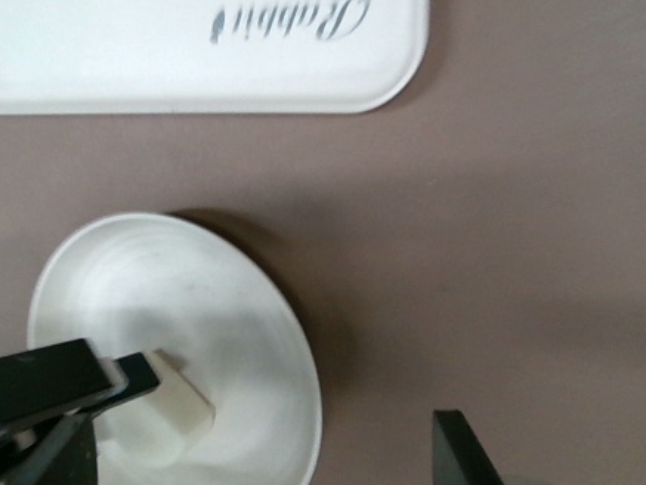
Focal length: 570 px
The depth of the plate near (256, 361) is 316 millimeters.
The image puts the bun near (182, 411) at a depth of 319 millimeters.
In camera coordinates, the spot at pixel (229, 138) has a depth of 301 millimeters.
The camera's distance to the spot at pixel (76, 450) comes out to 137 millimeters.
